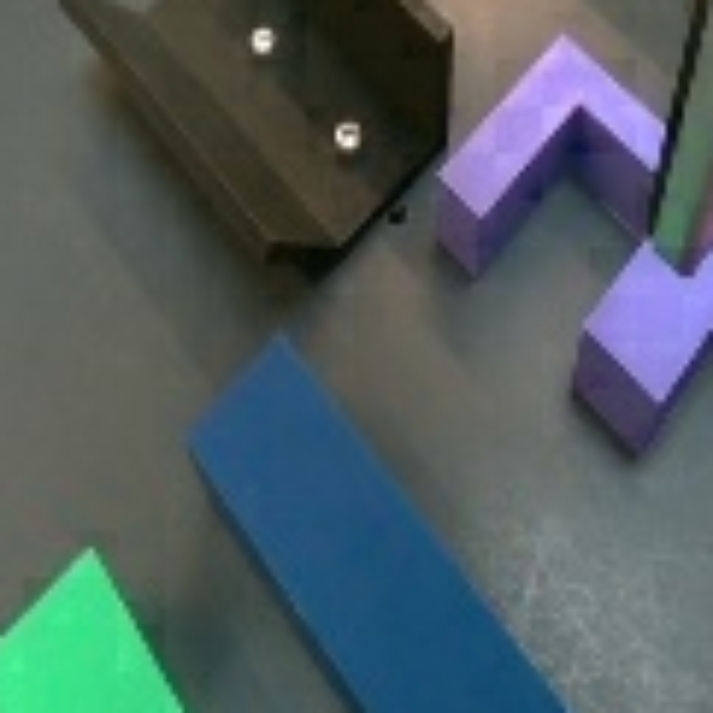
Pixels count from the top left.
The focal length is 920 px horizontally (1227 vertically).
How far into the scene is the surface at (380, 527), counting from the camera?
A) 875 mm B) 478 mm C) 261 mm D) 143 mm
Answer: C
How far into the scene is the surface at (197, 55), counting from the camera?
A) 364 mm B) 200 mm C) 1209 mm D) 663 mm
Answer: A
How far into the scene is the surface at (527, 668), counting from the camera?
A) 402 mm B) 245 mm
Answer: B
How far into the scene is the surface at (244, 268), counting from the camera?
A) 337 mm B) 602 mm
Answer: A
